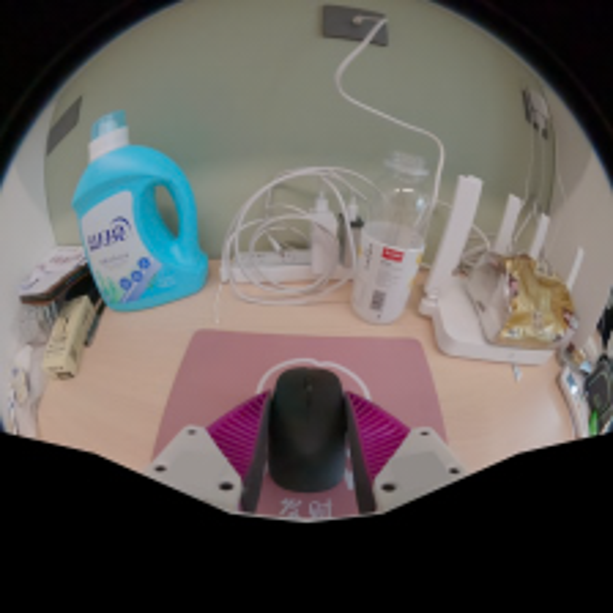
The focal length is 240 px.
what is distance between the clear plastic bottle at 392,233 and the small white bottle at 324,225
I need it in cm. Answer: approximately 8.0 centimetres
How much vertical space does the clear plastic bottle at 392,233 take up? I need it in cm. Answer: approximately 17.9 centimetres
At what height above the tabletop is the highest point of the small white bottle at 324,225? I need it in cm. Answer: approximately 10.0 centimetres
